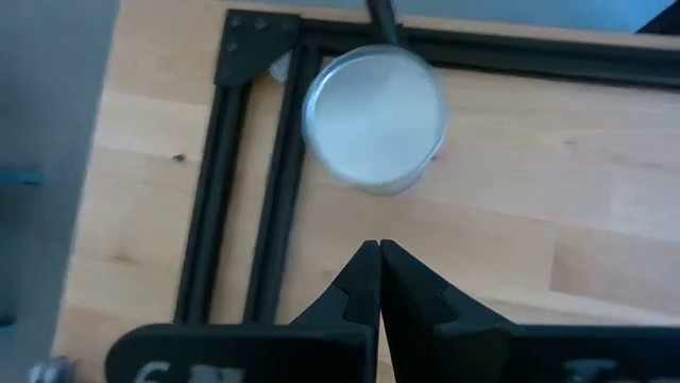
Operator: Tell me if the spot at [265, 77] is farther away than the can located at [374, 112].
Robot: Yes.
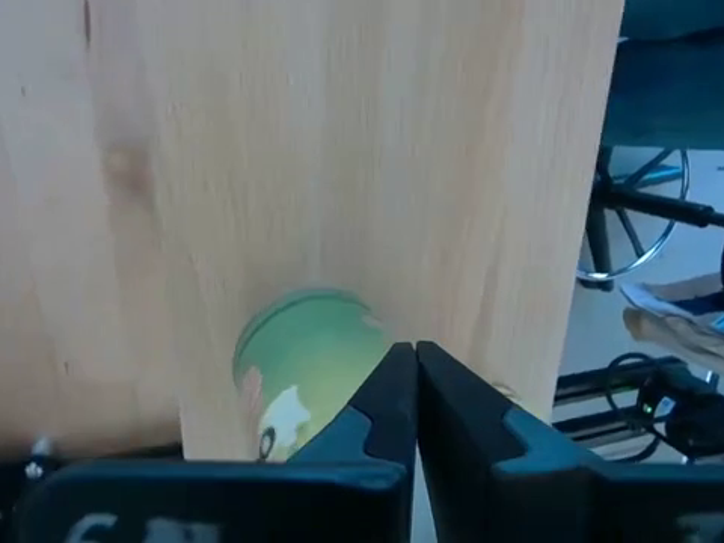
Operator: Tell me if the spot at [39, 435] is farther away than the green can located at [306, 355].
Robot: Yes.
